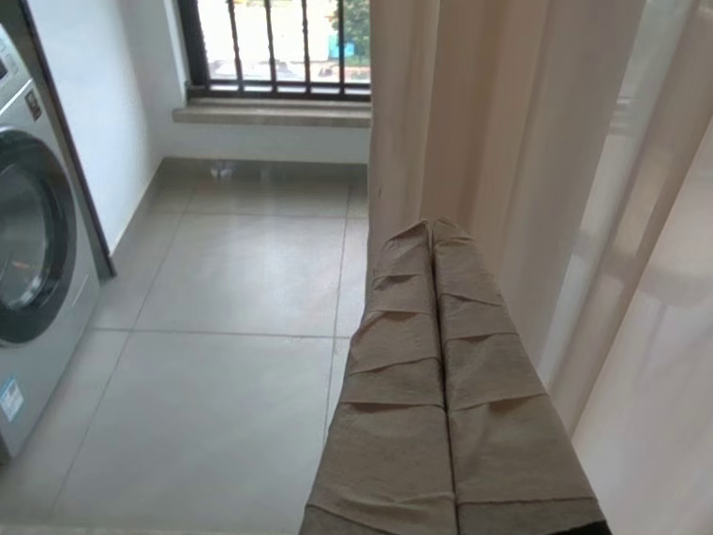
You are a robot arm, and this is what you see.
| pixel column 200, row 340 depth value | 1.63 m |
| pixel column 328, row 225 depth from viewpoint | 1.91 m |
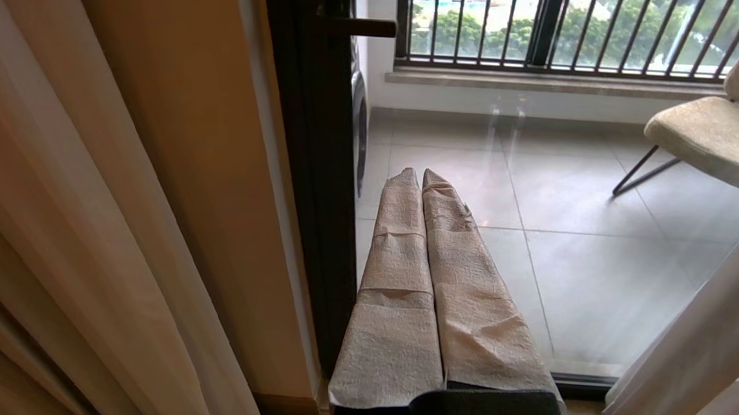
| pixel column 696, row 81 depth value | 1.91 m |
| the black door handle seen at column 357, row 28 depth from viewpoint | 0.51 m |
